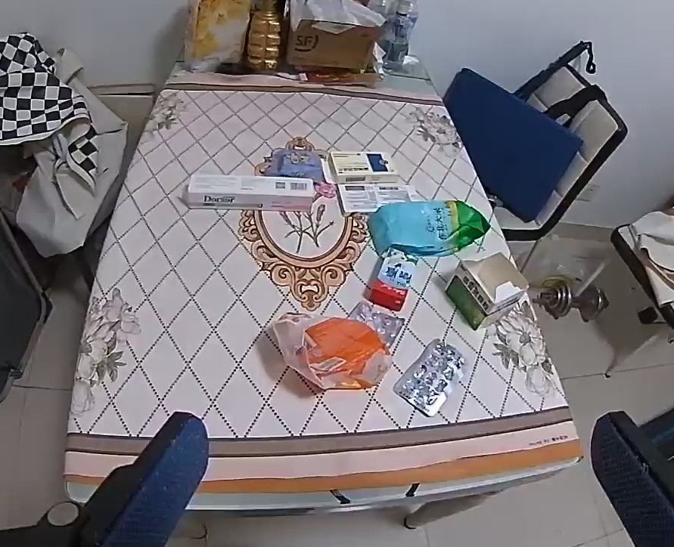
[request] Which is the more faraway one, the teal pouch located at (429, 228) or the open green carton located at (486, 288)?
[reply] The teal pouch
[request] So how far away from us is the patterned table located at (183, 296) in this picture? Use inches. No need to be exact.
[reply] 25 in
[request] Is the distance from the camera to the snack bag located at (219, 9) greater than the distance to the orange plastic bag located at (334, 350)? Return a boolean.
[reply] True
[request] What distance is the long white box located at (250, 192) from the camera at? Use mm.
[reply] 741 mm
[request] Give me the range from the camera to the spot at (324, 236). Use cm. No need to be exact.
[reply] 73 cm
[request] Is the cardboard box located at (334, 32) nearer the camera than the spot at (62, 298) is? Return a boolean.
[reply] True
